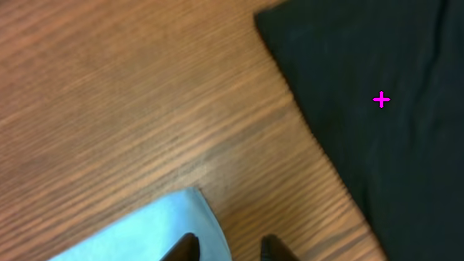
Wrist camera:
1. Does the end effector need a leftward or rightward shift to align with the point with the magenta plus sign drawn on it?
Right.
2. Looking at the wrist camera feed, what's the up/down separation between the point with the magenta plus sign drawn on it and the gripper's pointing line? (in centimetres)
Up 3 cm.
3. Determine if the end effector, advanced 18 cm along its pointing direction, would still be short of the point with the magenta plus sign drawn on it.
No.
